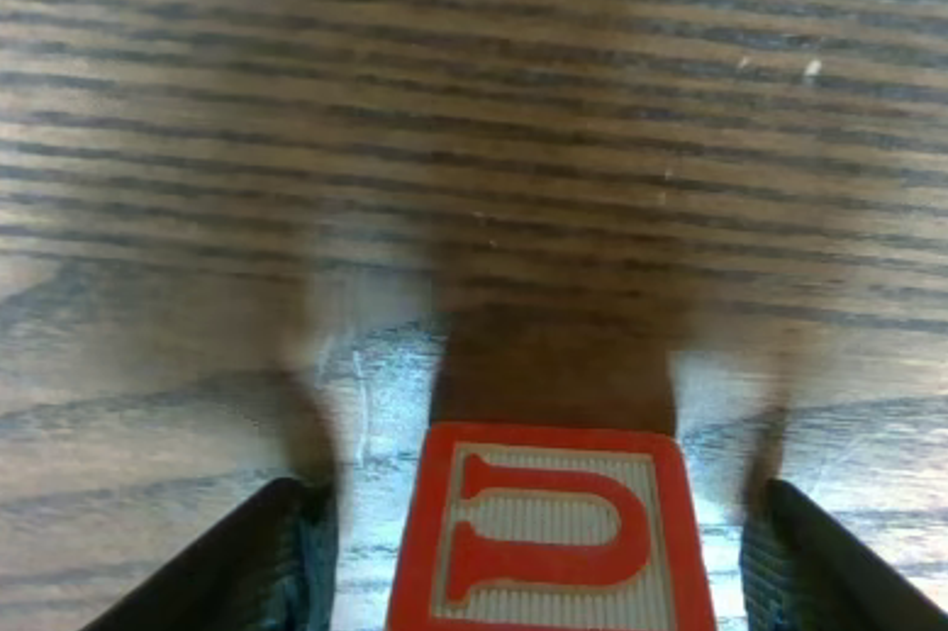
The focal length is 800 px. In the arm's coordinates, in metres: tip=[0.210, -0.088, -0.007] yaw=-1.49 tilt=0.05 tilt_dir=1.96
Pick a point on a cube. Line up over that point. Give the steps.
Cube: pixel (549, 568)
Spot straight below the gripper: (507, 496)
Gap right in the picture ≈ 0.006 m
Gap up in the picture ≈ 0.011 m (as if seen from straight overhead; perspective puts the point's pixel below the landing spot)
Picture right, in the arm's axes = (cos(yaw), sin(yaw)) = (cos(-1.49), sin(-1.49)) = (0.081, -0.997)
Picture up, in the arm's axes = (-sin(yaw), cos(yaw)) = (0.997, 0.081)
Move = gap right × picture right + gap up × picture up = 0.006 × (0.081, -0.997) + 0.011 × (0.997, 0.081) = (0.011, -0.005) m
Target = tip + move = (0.210, -0.088) + (0.011, -0.005) = (0.221, -0.093) m
Length of the move = √(0.011² + (-0.005)²) = 0.012 m
Already lined up (within 0.02 m)? 0.012 < 0.02, so yes
